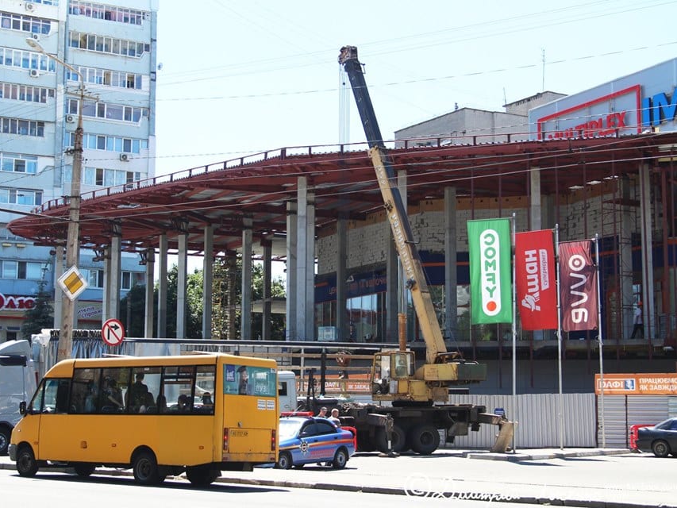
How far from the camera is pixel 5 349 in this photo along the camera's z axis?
29.8 metres

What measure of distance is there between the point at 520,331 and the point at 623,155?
10735mm

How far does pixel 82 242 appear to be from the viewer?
73.5m

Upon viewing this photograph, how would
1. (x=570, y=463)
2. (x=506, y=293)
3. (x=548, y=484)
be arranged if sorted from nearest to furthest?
(x=548, y=484) < (x=570, y=463) < (x=506, y=293)

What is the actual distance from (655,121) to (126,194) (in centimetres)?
3074

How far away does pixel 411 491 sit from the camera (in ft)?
56.3

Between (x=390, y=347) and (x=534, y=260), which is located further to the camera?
(x=390, y=347)

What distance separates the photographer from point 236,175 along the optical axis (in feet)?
167

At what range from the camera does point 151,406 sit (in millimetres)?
18856

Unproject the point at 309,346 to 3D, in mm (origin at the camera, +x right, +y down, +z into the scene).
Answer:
(-1112, 3601, 38266)

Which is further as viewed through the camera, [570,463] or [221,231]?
[221,231]

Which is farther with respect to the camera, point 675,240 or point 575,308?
point 675,240

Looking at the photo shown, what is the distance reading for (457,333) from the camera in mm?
51555

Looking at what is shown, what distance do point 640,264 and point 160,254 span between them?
31.6 m

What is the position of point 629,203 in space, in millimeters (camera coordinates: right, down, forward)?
(14697, -2543, 49394)

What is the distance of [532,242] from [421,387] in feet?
19.9

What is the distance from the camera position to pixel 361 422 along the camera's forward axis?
29603 millimetres

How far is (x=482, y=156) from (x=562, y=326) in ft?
54.2

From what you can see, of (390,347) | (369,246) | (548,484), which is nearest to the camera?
(548,484)

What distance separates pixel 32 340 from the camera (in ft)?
109

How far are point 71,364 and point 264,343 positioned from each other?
2081cm

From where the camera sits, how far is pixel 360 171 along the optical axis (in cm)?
4987

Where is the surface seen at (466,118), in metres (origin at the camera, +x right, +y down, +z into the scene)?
(9.64, -10.20, 73.95)
